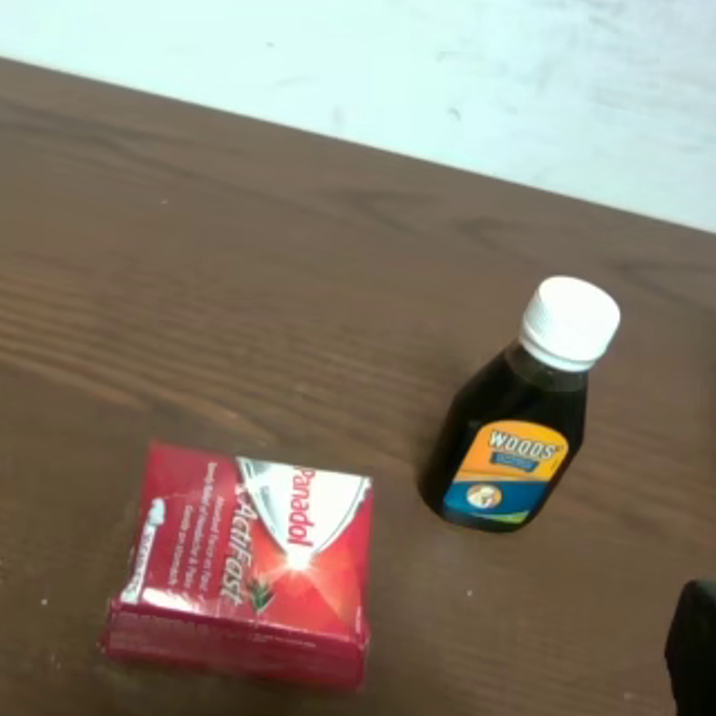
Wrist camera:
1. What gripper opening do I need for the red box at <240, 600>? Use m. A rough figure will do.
0.08 meters
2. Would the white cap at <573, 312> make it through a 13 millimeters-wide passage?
No
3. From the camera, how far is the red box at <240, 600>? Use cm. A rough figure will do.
23 centimeters
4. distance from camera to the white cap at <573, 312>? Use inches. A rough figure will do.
10 inches
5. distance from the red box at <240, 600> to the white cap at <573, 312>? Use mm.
148 millimeters
